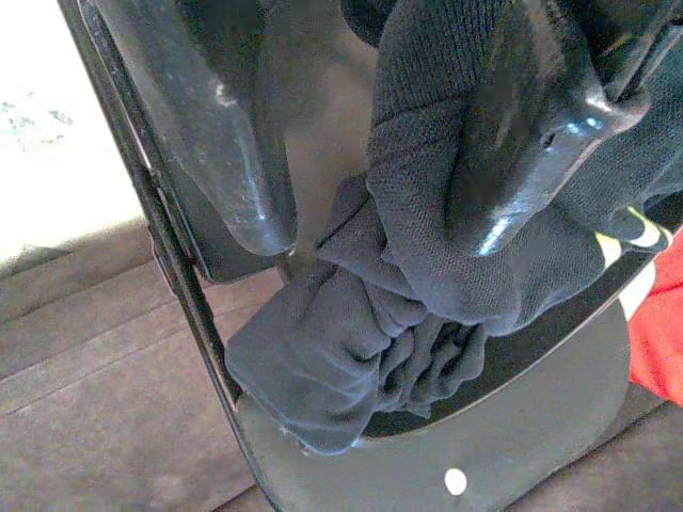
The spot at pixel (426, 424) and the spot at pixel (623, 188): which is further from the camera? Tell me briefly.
The spot at pixel (426, 424) sits farther back.
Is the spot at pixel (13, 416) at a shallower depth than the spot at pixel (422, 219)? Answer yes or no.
No.
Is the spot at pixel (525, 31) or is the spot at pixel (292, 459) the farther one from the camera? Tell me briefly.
That would be the spot at pixel (292, 459).
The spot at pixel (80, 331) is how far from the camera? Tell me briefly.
I'd say 588 millimetres.
